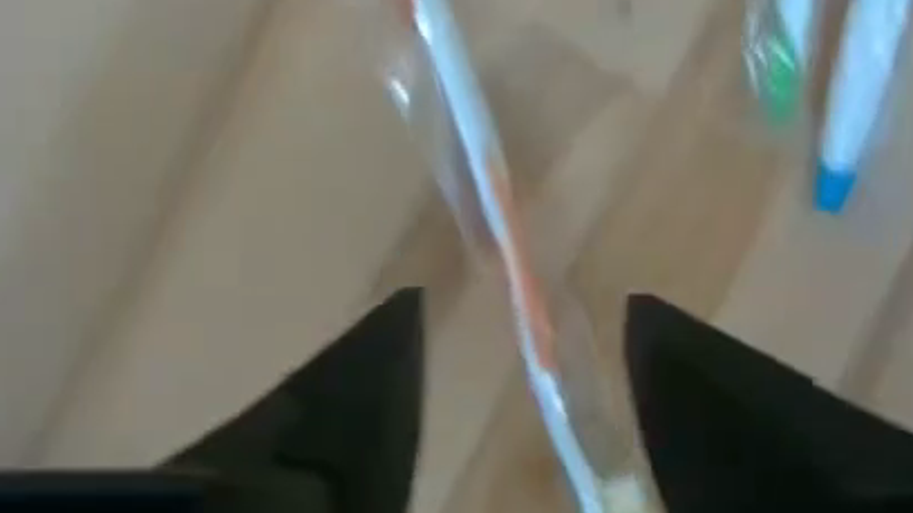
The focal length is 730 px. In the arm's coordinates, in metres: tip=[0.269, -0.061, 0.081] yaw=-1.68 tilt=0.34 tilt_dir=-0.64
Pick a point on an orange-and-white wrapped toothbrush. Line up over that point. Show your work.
Orange-and-white wrapped toothbrush: at (488, 200)
Where the gripper would land: (446, 252)
Offset right in the picture: about 0.011 m
Offset up in the picture: about 0.013 m
Picture right, in the arm's axes = (cos(yaw), sin(yaw)) = (cos(-1.68), sin(-1.68)) = (-0.109, -0.994)
Picture up, in the arm's axes = (-sin(yaw), cos(yaw)) = (0.994, -0.109)
Move = offset right * picture right + offset up * picture up = 0.011 * (-0.109, -0.994) + 0.013 * (0.994, -0.109) = (0.012, -0.012) m
Target = tip + move = (0.269, -0.061) + (0.012, -0.012) = (0.281, -0.073) m
Distance to move = sqrt(0.012^2 + (-0.012)^2) = 0.017 m
Lined up before moving (within 0.02 m)? 0.017 < 0.02, so yes
